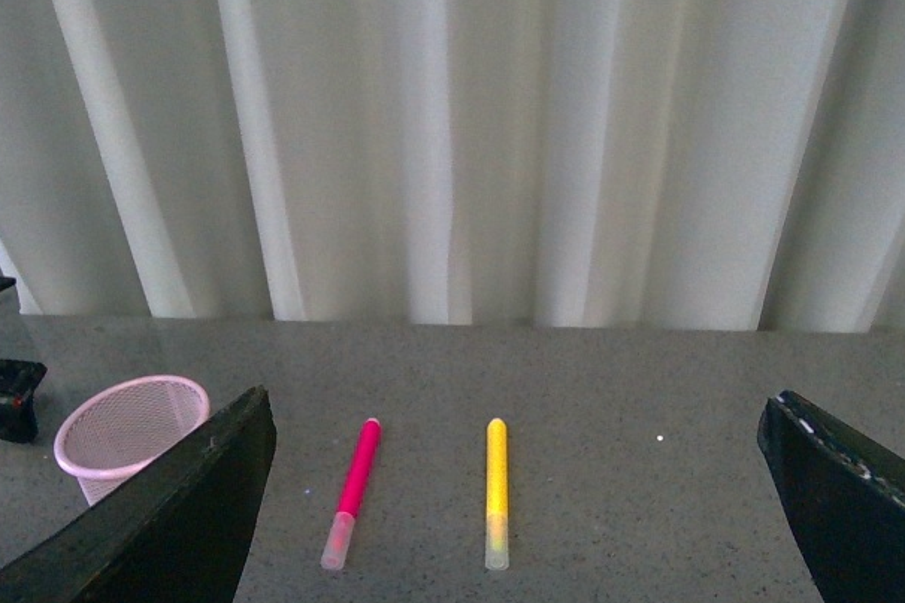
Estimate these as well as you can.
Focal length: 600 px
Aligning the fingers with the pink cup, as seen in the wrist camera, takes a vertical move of 0.221 metres down.
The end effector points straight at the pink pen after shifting 0.088 metres to the left and 0.289 metres down.
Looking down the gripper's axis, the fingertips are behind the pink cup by 0.217 metres.
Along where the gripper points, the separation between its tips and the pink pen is 0.226 metres.
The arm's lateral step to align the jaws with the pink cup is 0.233 metres to the left.
